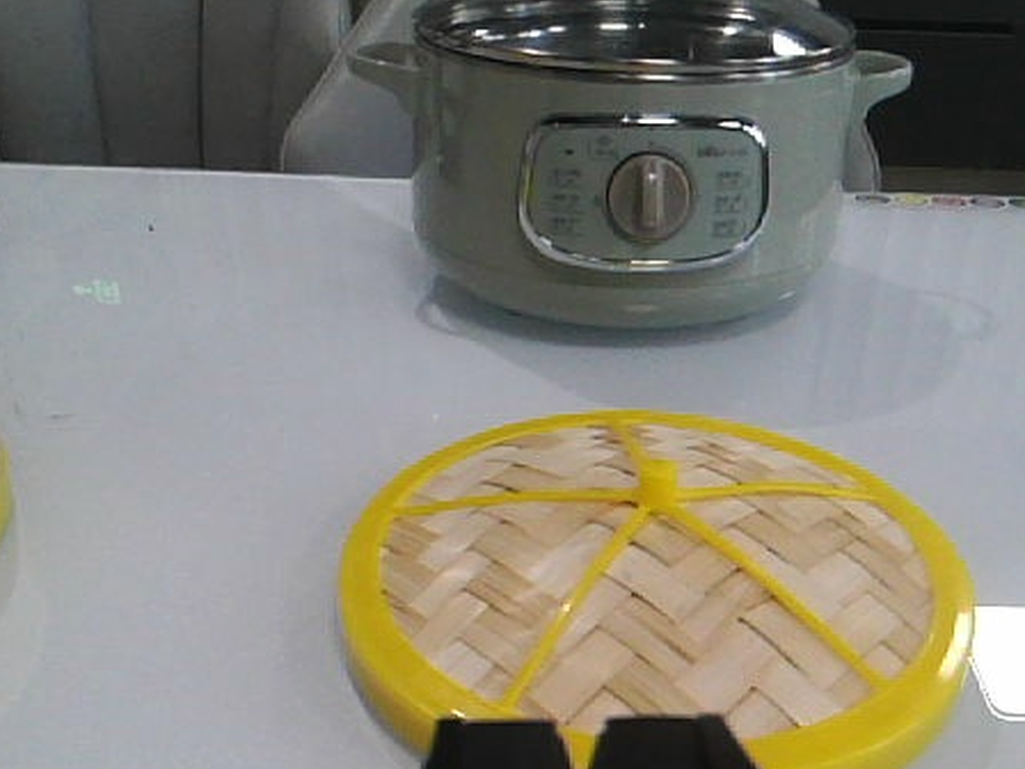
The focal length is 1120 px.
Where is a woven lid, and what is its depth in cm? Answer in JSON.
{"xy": [579, 571], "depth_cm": 36.3}
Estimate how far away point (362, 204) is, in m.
0.801
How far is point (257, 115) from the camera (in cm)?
141.5
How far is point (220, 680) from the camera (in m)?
0.366
